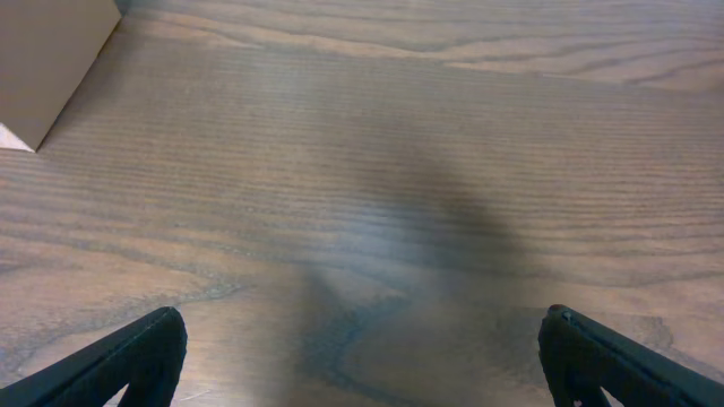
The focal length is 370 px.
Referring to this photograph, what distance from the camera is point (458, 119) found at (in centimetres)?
25.3

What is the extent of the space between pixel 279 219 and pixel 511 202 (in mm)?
138

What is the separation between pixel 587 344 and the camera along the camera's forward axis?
0.076 metres

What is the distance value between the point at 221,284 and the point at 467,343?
0.127m

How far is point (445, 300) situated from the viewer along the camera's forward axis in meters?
0.190

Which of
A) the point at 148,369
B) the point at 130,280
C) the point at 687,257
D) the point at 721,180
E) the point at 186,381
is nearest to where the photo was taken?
the point at 148,369

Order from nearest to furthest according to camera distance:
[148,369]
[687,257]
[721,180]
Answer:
[148,369]
[687,257]
[721,180]

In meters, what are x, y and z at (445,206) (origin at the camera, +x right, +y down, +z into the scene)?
(0.051, 0.003, 0.217)

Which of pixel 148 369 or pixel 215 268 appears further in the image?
pixel 215 268

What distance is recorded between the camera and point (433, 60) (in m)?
0.281

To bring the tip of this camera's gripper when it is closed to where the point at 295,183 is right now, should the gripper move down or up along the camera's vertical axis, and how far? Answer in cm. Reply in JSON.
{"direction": "up", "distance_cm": 4.6}

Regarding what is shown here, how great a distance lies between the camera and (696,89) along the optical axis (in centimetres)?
28.6

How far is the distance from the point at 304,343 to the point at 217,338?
41 mm

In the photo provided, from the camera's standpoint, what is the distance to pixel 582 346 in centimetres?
7.8

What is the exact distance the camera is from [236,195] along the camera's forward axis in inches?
8.34

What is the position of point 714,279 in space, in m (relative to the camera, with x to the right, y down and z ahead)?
(0.201, 0.044, 0.206)

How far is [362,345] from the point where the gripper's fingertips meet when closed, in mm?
88

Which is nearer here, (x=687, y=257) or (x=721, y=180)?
(x=687, y=257)

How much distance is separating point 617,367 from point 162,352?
0.317ft

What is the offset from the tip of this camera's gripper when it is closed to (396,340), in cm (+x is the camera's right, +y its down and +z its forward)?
(1.9, 3.3, 8.3)

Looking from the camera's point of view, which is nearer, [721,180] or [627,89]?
[721,180]

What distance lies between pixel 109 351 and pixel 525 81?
295mm

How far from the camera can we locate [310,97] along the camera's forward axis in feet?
0.831

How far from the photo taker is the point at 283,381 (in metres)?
0.166

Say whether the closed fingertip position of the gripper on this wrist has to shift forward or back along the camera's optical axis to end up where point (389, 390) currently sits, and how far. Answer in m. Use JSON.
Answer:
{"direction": "forward", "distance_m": 0.072}

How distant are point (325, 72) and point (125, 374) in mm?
233

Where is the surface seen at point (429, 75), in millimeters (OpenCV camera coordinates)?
(52, -94, 272)
